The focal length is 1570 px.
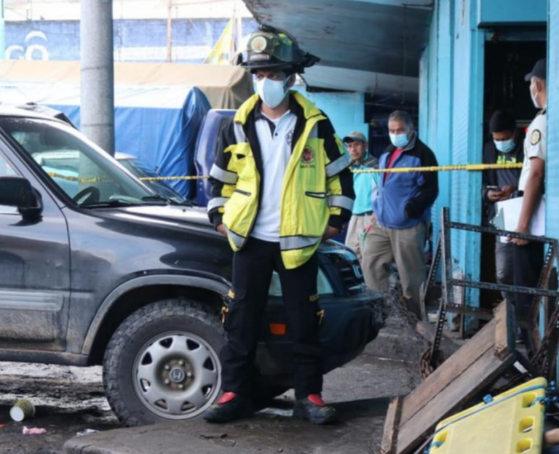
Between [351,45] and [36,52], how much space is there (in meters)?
32.3

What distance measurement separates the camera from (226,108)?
2801cm

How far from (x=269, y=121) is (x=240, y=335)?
1.25 m

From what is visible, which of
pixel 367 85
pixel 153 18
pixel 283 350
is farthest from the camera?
pixel 153 18

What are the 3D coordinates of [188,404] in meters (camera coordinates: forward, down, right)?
(8.95, 1.01, -0.52)

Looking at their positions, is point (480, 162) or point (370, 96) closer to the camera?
point (480, 162)

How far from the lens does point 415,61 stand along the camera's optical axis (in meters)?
29.9

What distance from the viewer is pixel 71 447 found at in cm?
826

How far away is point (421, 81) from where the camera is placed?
2628cm

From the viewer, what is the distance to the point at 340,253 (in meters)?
9.74

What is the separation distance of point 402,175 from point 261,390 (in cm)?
511

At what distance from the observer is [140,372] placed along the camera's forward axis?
8919mm

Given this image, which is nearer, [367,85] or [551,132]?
[551,132]

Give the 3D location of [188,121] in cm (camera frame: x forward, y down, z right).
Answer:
(2676, -179, -154)

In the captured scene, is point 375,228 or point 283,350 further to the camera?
point 375,228

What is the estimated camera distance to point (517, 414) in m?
6.08

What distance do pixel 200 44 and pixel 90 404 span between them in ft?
160

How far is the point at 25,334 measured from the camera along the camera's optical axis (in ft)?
30.0

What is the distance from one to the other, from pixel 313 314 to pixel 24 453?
5.75 ft

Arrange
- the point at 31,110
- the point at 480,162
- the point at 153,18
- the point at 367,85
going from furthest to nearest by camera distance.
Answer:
the point at 153,18 > the point at 367,85 > the point at 480,162 > the point at 31,110

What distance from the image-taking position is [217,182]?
8981 millimetres

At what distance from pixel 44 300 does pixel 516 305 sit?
2803mm

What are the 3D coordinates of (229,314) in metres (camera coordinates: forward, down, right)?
(8.71, 0.49, -0.28)
